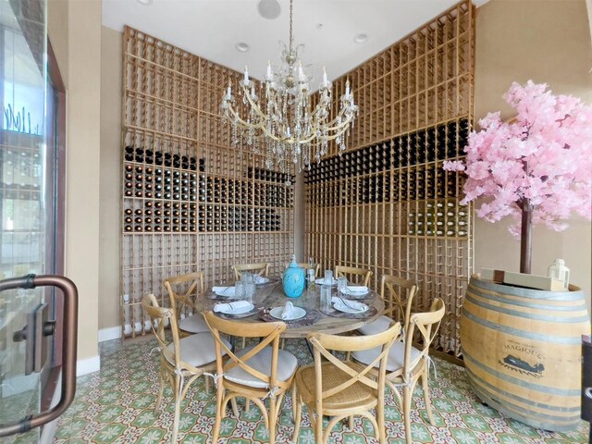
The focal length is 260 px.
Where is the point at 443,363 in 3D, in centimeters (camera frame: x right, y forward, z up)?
(153, 274, -148)

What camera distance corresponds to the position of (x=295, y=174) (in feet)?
15.7

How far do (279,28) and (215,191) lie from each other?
222cm

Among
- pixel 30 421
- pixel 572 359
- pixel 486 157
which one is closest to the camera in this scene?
pixel 30 421

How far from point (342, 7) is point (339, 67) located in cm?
121

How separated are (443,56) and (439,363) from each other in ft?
11.0

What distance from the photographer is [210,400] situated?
2.13m

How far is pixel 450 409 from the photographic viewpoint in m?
2.05

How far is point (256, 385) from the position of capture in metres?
1.55

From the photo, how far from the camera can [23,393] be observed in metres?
1.10

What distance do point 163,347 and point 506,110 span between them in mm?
3586

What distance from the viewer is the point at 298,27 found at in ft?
10.1

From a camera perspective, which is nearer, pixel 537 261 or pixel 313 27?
pixel 537 261

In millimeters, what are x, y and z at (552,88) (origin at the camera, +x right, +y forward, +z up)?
(2196, 2256, 1144)

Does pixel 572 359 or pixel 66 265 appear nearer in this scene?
pixel 572 359

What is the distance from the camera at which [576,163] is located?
156cm

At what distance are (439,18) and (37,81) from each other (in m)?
3.69

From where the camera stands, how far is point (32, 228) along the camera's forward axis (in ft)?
4.21

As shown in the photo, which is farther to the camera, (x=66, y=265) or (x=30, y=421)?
(x=66, y=265)

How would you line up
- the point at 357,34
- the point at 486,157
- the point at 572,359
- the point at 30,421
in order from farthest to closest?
the point at 357,34
the point at 486,157
the point at 572,359
the point at 30,421

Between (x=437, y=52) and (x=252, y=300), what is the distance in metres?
3.37

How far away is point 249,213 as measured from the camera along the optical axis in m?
4.27

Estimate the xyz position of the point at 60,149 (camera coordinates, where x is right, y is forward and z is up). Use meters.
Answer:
(-2.09, 2.34, 0.64)
